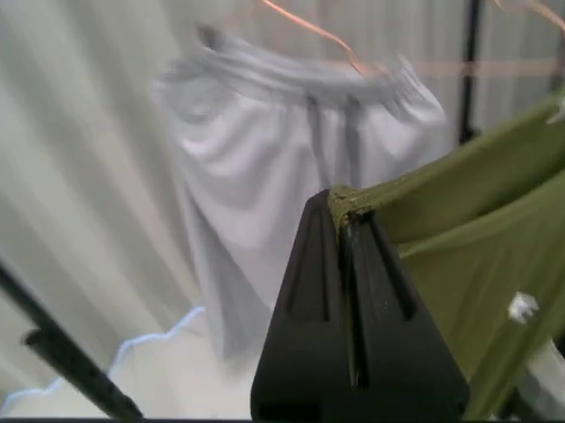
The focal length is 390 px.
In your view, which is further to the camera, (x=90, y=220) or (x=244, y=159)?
(x=90, y=220)

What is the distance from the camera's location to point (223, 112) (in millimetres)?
490

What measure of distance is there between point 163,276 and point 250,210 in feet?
2.627

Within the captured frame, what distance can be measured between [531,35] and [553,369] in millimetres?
1327

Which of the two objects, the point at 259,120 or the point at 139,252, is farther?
the point at 139,252

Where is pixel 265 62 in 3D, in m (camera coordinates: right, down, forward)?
(-0.019, -0.170, 0.438)

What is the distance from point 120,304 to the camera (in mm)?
1255

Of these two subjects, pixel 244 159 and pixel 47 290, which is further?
pixel 47 290

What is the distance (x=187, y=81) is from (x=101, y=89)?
21.91 inches

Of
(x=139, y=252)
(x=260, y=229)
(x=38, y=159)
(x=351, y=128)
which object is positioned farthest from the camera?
(x=139, y=252)

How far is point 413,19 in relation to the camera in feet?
3.804

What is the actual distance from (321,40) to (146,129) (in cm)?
54.2

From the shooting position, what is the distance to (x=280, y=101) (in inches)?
17.65

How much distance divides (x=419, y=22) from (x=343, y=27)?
0.276 m

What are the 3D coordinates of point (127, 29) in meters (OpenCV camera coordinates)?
(-0.355, -0.418, 0.891)

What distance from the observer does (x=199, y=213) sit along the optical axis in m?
0.636

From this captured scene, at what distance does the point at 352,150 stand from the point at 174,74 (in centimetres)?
25.0

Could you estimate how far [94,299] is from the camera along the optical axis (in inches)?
47.68

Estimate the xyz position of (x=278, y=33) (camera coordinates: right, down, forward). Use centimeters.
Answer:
(-1.1, -47.5, 101.6)

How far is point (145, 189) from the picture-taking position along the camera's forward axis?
1.085 m

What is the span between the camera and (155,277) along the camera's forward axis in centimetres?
125.9

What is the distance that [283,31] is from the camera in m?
1.017

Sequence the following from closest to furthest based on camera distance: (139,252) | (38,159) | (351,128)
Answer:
1. (351,128)
2. (38,159)
3. (139,252)
